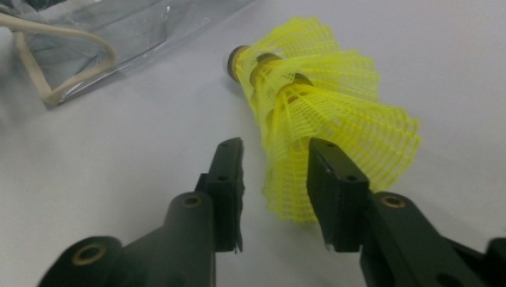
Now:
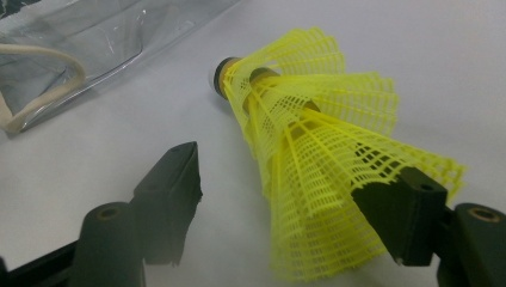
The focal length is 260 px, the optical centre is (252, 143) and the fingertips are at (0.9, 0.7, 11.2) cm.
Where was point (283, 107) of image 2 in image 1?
[282, 76]
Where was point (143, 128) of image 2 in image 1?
[164, 105]
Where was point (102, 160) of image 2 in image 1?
[127, 130]
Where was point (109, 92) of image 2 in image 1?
[134, 75]
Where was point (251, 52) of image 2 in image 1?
[258, 39]
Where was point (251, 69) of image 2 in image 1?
[258, 54]
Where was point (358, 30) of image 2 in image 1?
[360, 27]
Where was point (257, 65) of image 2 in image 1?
[264, 50]
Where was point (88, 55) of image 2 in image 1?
[119, 42]
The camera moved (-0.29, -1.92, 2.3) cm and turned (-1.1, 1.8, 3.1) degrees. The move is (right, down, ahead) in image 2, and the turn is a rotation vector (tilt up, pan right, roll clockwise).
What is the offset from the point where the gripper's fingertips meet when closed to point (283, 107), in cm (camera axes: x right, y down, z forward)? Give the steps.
Same point in image 1: (282, 76)
Lens distortion: small
With the camera's turn undone = (282, 76) rotated by (1.1, -1.8, -3.1) degrees = (270, 70)
Parallax in y = 70 - 107 = -37 px
Pixels from centre = 70 - 143 = -73 px
Depth = (focal length * move down - pixels from centre * move ahead) / parallax = (260 * (-1.92) - (-73) * 2.3) / (-37) = (-499.2 - (-167.9)) / (-37) = -331.3 / (-37) = 9.0 cm
Right of the camera = (x - centre x) * depth / focal length = (283 - 252) * 9.0 / 260 = 1.1 cm
Down from the camera = (y - centre y) * depth / focal length = (107 - 143) * 9.0 / 260 = -1.2 cm
From the fingertips = (right, down, depth) - fingertips = (1.1, -1.2, 9.0) - (0.9, 0.7, 11.2) = (0.2, -1.9, -2.2) cm
If I closed now, would that point be between the fingertips? no
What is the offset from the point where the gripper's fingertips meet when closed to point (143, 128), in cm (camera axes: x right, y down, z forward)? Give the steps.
Same point in image 1: (164, 105)
Lens distortion: small
With the camera's turn undone = (164, 105) rotated by (1.1, -1.8, -3.1) degrees = (152, 105)
Parallax in y = 105 - 128 = -23 px
Pixels from centre = 105 - 143 = -38 px
Depth = (focal length * move down - pixels from centre * move ahead) / parallax = (260 * (-1.92) - (-38) * 2.3) / (-23) = (-499.2 - (-87.4)) / (-23) = -411.8 / (-23) = 17.9 cm
Right of the camera = (x - centre x) * depth / focal length = (143 - 252) * 17.9 / 260 = -7.5 cm
Down from the camera = (y - centre y) * depth / focal length = (128 - 143) * 17.9 / 260 = -1.0 cm
From the fingertips = (right, down, depth) - fingertips = (-7.5, -1.0, 17.9) - (0.9, 0.7, 11.2) = (-8.4, -1.7, 6.7) cm
If I closed now, would that point be between the fingertips? no
